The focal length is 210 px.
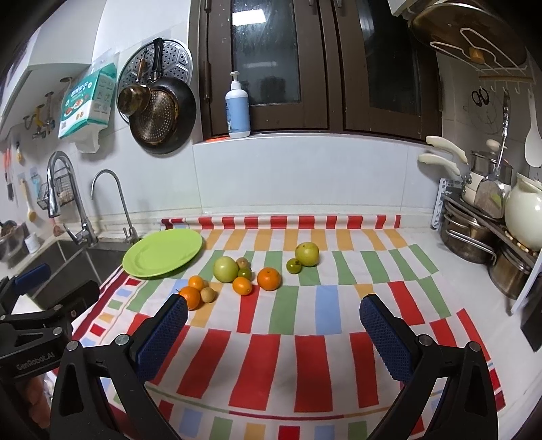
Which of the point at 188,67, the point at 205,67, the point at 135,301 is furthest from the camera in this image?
the point at 205,67

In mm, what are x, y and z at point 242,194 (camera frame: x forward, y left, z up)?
(562, 86, 105)

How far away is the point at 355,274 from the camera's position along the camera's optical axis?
0.383 m

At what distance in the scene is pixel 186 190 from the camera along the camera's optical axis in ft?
1.858

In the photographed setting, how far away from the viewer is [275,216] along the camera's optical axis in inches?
21.90

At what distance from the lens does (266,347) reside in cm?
25.7

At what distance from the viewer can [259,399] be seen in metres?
0.186

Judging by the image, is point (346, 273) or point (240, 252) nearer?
point (346, 273)

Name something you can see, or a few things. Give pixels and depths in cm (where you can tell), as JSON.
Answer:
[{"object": "dish rack", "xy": [499, 231]}, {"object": "empty green plate", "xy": [163, 252], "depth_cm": 47.9}, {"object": "brownish small fruit", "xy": [207, 294], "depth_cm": 33.1}]

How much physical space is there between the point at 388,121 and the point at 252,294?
58.4 centimetres

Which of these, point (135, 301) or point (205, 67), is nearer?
point (135, 301)

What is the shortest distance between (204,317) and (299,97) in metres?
0.577

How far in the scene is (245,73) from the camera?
466 millimetres

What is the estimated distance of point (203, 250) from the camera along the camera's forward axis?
1.610 feet

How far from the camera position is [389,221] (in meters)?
0.532

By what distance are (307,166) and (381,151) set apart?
20.8 centimetres

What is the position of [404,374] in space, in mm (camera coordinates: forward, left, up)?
(55, -51, -55)

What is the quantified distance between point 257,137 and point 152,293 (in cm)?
43.3
